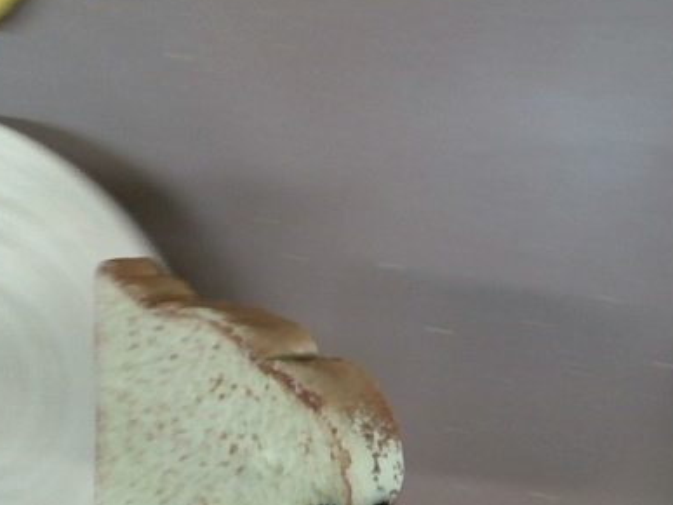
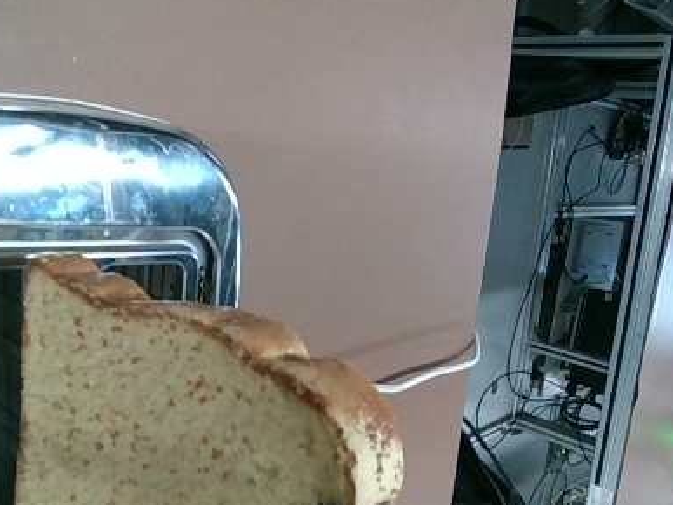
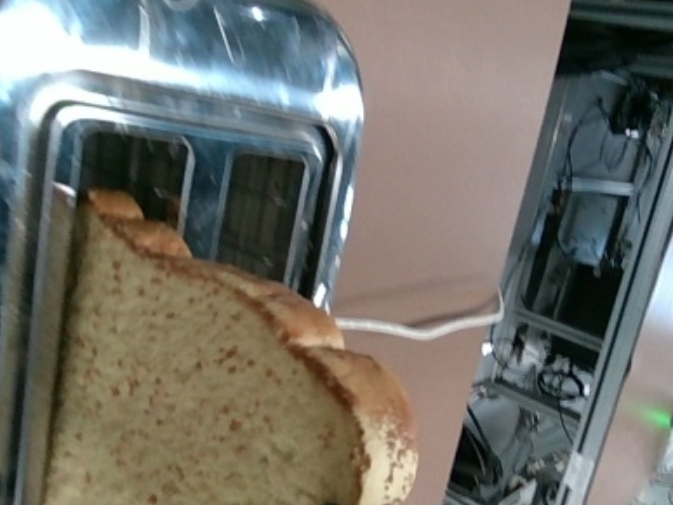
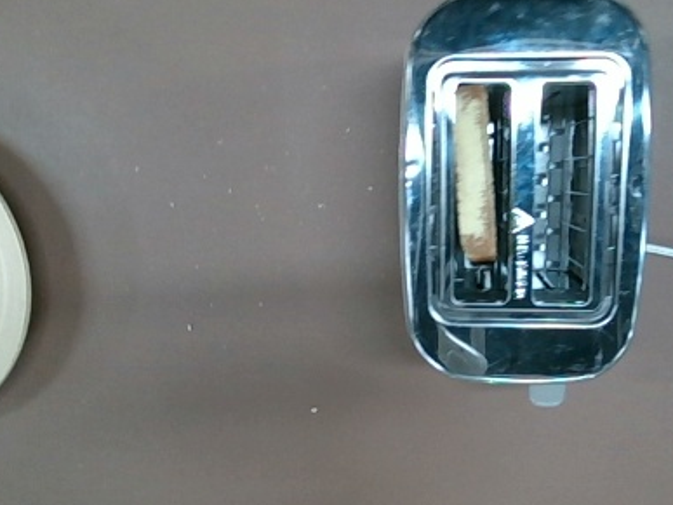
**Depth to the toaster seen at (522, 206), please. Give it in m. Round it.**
Around 0.42 m.

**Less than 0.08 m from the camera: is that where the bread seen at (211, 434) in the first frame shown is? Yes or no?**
No.

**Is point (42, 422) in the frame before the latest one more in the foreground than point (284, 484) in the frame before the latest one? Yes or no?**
No.

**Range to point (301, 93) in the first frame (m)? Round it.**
Around 0.37 m.

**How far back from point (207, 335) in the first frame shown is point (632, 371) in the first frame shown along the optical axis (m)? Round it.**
Around 0.20 m.

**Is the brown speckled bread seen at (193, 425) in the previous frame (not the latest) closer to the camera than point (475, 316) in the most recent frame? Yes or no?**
Yes.

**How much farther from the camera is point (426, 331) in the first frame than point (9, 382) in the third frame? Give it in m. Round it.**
0.18 m.

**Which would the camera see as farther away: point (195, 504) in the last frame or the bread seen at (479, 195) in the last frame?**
Point (195, 504) in the last frame.

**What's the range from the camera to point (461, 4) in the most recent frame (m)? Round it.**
Around 0.41 m.

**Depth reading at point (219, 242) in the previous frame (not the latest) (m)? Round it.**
Around 0.25 m.

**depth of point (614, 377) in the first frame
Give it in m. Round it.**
Around 0.38 m.

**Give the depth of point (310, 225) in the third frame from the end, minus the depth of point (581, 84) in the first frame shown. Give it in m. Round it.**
0.22 m.

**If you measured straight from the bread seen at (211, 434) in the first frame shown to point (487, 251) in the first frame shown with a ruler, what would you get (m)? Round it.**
Around 0.24 m.

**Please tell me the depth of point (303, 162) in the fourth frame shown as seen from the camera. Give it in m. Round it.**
Around 0.62 m.

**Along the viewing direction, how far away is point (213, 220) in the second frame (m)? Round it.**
Around 0.29 m.

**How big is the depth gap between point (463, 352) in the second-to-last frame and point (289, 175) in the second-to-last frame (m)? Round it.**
Around 0.51 m.

